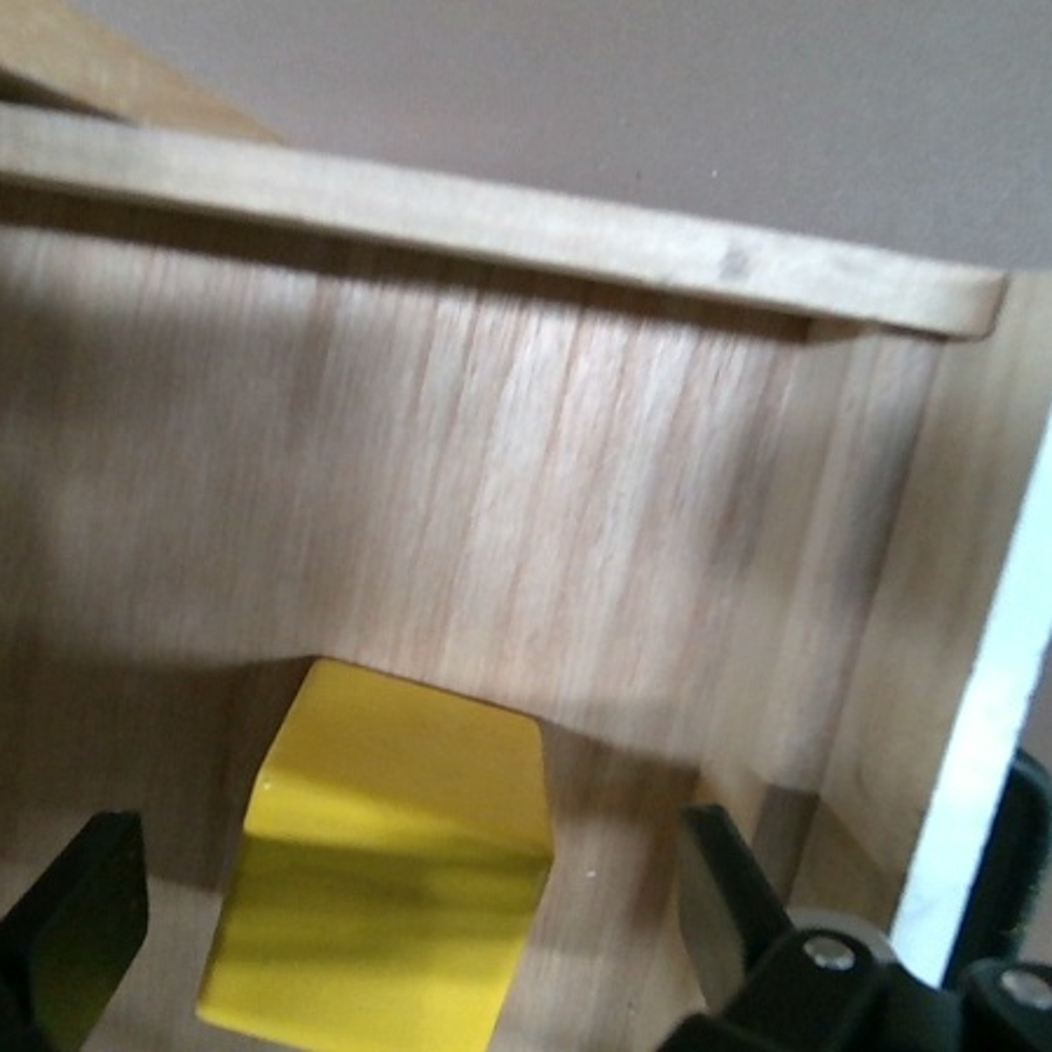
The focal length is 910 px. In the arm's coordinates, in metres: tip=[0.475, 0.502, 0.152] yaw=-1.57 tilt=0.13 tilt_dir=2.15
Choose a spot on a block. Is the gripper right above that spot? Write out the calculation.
Block: pixel (383, 889)
Where the gripper would land: (412, 823)
Error right in the image ≈ 0.000 m
Error up in the image ≈ 0.003 m
Image right, in the arm's axes = (cos(yaw), sin(yaw)) = (cos(-1.57), sin(-1.57)) = (0.001, -1.000)
Image up, in the arm's axes = (-sin(yaw), cos(yaw)) = (1.000, 0.001)
Move = error right · image right + error up · image up = 0.000 · (0.001, -1.000) + 0.003 · (1.000, 0.001) = (0.003, 0.000) m
Goal = tip + move = (0.475, 0.502) + (0.003, 0.000) = (0.478, 0.502) m
Distance to move = √(0.003² + 0.000²) = 0.003 m
Lined up (within 0.02 m)? 0.003 < 0.02, so yes
